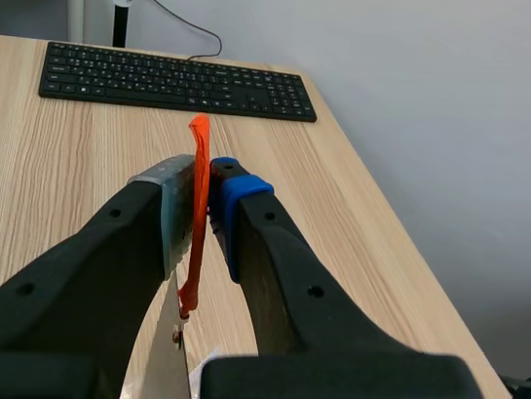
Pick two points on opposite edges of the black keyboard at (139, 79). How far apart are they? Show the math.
Real size ≈ 40.3 cm
Endpoints: (44, 69), (307, 97)
Size in pixels = √((307 - 44)² + (97 - 69)²) = 264 px
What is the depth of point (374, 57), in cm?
66.5
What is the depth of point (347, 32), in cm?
66.4
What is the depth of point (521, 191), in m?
0.664
